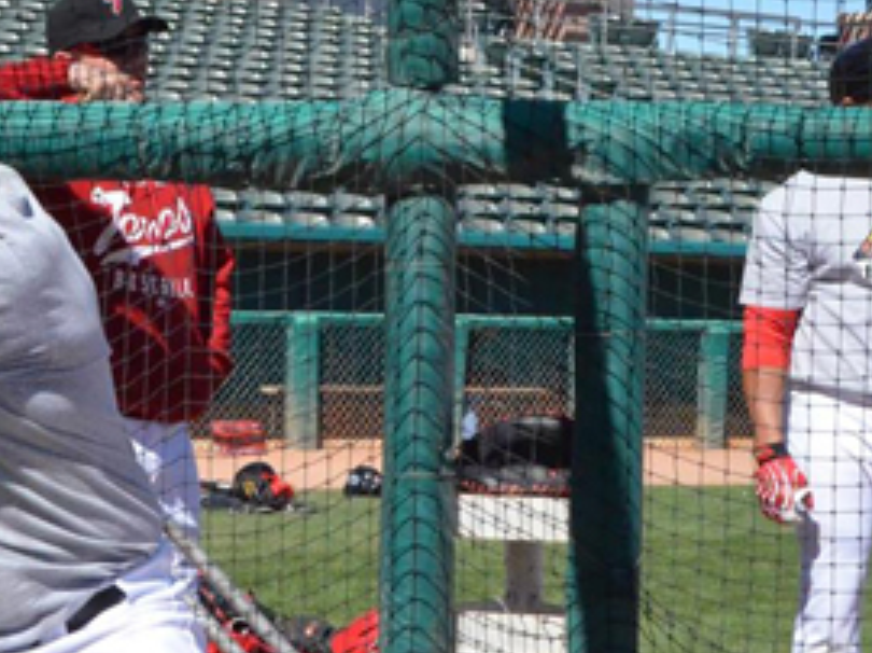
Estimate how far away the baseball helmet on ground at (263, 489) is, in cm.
1162.5
